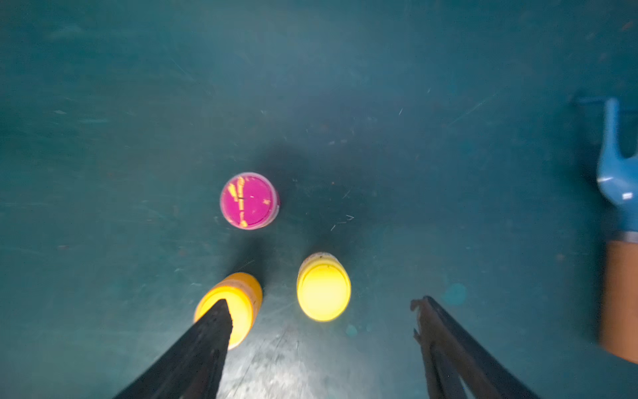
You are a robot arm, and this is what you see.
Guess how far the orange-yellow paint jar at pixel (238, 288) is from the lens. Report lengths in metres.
around 0.135 m
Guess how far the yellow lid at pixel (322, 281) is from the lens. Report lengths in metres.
around 0.139 m
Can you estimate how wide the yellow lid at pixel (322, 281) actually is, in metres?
around 0.034 m
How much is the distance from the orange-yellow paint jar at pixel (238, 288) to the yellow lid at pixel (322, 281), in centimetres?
around 5.1 cm
